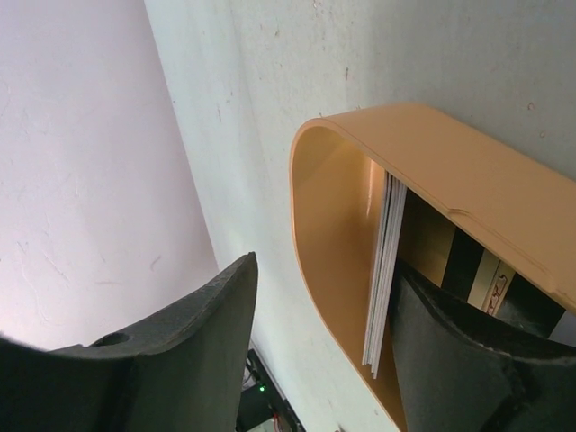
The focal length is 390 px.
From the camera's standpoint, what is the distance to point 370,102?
168 mm

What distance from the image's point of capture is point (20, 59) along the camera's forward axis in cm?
64.3

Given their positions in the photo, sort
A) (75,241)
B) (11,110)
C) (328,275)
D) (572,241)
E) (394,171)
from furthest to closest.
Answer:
(75,241), (11,110), (328,275), (394,171), (572,241)

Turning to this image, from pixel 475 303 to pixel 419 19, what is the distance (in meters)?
0.101

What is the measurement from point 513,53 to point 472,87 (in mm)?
17

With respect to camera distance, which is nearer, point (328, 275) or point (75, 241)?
point (328, 275)

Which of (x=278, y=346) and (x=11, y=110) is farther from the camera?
(x=11, y=110)

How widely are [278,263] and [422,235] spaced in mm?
256

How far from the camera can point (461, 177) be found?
0.092 m

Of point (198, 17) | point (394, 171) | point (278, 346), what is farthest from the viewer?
point (278, 346)

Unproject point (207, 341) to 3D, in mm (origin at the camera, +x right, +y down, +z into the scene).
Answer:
(-17, 27, 86)

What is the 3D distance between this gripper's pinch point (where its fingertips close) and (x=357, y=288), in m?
0.042

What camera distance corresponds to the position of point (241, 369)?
120mm

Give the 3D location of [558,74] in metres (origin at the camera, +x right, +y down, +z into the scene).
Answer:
(0.068, -0.036, 0.091)

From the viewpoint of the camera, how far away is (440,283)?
14.8cm

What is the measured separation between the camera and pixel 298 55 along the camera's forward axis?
21.7 cm

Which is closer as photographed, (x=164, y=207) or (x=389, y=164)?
(x=389, y=164)

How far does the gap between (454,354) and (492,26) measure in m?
0.090

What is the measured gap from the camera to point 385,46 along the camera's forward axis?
0.484 ft

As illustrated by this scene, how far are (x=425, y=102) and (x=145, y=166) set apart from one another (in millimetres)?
716

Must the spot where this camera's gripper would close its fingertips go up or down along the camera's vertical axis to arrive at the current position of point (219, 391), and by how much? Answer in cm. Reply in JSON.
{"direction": "down", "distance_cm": 2.6}

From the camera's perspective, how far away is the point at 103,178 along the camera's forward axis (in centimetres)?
75.1

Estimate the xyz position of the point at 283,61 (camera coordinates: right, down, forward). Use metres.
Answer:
(-0.002, -0.094, 0.238)

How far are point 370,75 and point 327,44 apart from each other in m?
0.036

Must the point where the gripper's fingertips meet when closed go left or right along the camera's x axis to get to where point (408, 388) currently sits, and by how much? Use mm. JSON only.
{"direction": "right", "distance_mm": 21}

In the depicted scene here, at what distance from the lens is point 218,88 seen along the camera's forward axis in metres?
0.390

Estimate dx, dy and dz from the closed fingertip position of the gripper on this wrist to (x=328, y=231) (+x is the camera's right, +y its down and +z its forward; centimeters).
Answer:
(0.6, -1.0, 2.9)
